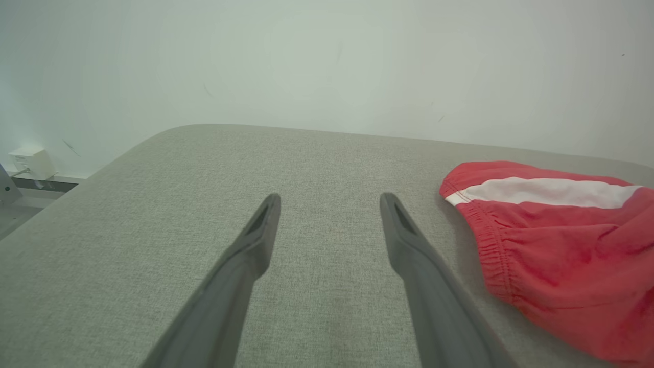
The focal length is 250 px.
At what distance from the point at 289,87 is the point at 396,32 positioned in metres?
0.263

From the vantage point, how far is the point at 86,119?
0.650 metres

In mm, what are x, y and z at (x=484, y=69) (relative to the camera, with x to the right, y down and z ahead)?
(356, -285, 549)

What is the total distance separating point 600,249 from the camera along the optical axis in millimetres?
189

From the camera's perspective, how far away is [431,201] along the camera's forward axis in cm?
27.8

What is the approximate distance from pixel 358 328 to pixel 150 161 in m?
0.346

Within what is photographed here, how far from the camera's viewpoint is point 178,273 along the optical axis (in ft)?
0.647

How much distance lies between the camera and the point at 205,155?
350 mm

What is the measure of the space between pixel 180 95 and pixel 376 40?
1.606ft

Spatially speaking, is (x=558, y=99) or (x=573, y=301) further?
(x=558, y=99)

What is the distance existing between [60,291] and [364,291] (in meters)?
0.238

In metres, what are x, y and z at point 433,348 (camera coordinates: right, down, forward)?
(0.026, 0.039, 0.061)

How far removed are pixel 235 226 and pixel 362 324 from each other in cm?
14.2

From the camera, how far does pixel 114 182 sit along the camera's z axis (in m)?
0.300

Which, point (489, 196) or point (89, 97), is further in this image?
point (89, 97)

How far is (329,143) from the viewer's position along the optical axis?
40.0cm

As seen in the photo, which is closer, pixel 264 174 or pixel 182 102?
pixel 264 174

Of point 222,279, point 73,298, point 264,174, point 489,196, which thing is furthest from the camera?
point 264,174

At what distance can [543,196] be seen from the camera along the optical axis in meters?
0.247

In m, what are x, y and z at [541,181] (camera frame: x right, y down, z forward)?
(0.226, -0.014, 0.253)

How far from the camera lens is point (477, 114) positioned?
60.5 centimetres

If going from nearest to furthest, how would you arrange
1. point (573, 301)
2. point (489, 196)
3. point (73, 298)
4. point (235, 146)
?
1. point (573, 301)
2. point (73, 298)
3. point (489, 196)
4. point (235, 146)

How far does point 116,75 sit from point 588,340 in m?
0.901
